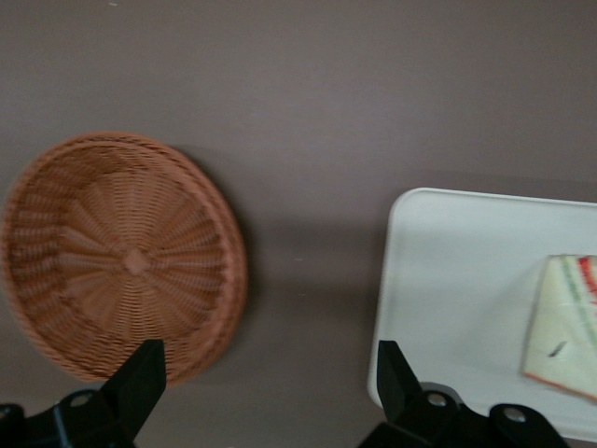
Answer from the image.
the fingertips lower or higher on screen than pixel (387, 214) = lower
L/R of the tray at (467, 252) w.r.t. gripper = right
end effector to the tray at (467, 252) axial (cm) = 23
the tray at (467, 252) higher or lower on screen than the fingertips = higher
